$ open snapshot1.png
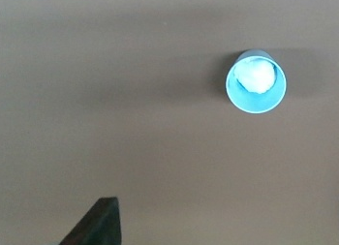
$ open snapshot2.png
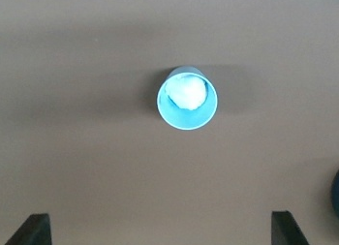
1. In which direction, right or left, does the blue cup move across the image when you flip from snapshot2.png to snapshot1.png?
Right.
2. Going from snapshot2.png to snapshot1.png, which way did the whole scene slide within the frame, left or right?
Right.
